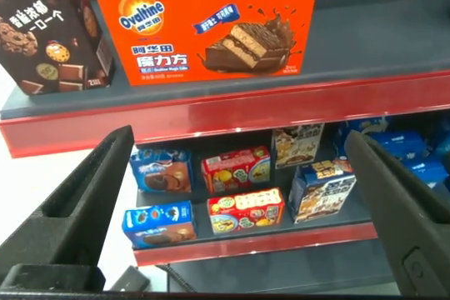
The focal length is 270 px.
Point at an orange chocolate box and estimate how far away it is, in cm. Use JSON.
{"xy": [210, 37], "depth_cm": 25.3}
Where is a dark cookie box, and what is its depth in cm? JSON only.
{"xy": [38, 42], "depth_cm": 24.9}
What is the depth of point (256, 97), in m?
0.280
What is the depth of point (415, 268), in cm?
8.3
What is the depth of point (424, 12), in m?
0.346
